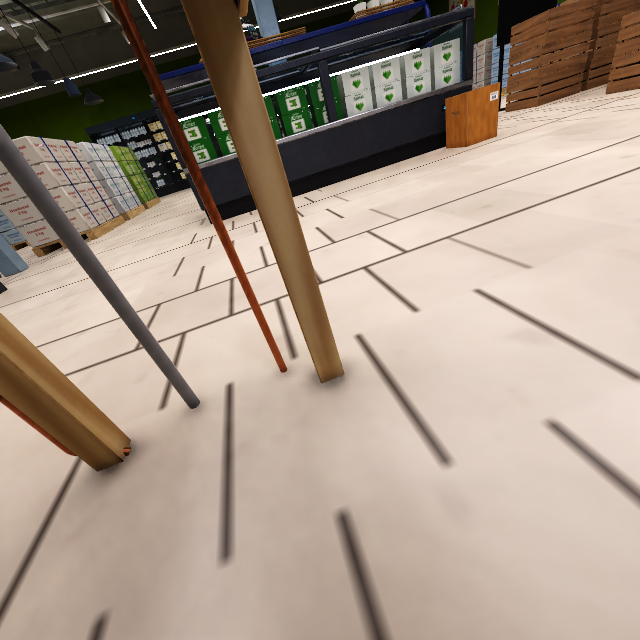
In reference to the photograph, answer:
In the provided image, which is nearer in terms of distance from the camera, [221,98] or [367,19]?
[221,98]

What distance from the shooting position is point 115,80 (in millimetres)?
8601

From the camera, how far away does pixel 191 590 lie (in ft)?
1.11

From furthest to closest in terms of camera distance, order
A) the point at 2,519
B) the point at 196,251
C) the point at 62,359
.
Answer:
the point at 196,251 > the point at 62,359 > the point at 2,519

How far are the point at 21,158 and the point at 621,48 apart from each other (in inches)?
167.72

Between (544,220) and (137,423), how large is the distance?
123.8cm

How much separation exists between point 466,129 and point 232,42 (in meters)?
2.62

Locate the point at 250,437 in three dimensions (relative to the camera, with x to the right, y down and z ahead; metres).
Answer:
(-0.121, 0.205, 0.500)

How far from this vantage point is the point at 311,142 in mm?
2323

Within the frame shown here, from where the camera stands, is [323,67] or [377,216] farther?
[323,67]

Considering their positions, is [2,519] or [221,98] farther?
[2,519]

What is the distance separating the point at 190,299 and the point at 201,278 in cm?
21.3

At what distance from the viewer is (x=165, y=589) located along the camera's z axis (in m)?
0.35

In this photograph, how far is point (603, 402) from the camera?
0.39 meters

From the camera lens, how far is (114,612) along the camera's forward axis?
0.34 m

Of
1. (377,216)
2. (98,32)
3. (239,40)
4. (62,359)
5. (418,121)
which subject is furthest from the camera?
(98,32)

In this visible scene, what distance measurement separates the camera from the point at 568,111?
2.46 metres

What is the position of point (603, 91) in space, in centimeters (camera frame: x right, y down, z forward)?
(288.5, -232.5, 292.1)

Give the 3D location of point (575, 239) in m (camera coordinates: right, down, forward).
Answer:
(0.672, -0.212, 0.755)

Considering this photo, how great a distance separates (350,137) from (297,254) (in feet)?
7.96

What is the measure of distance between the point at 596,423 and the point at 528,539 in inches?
7.37

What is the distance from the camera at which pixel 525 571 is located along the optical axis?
28.1 cm

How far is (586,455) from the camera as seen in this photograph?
1.143 ft
